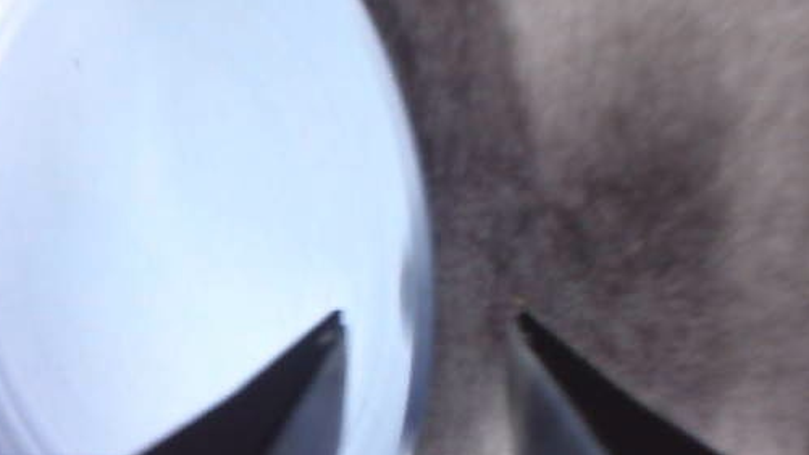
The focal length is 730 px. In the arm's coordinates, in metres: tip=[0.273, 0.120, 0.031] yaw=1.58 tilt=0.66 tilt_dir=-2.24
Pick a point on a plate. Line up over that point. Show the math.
Plate: pixel (162, 166)
Where the gripper would land: (493, 341)
Offset right in the image ≈ -0.087 m
Offset up in the image ≈ 0.036 m
Image right, in the arm's axes = (cos(yaw), sin(yaw)) = (cos(1.58), sin(1.58)) = (-0.009, 1.000)
Image up, in the arm's axes = (-sin(yaw), cos(yaw)) = (-1.000, -0.009)
Move = offset right × image right + offset up × image up = -0.087 × (-0.009, 1.000) + 0.036 × (-1.000, -0.009) = (-0.035, -0.087) m
Target = tip + move = (0.273, 0.120) + (-0.035, -0.087) = (0.238, 0.033) m
Length of the move = √((-0.035)² + (-0.087)²) = 0.094 m
Lined up before moving (within 0.02 m)? 0.094 ≥ 0.02, so no
